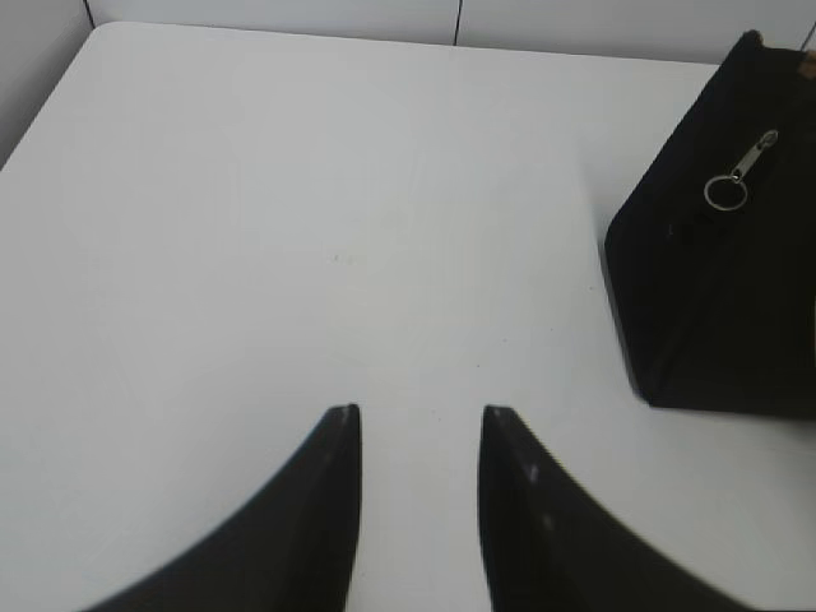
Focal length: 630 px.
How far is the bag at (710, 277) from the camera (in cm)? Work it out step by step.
Physical size ≈ 17.8 cm
Edge pixels: (710, 82), (710, 409)
Size in the image = 409 - 82 = 327 px
Depth = focal length · physical size / size in the image = 630 · 17.8 / 327 = 34.3 cm
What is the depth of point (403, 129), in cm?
52.2
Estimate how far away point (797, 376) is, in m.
0.338
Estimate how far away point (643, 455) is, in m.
0.338
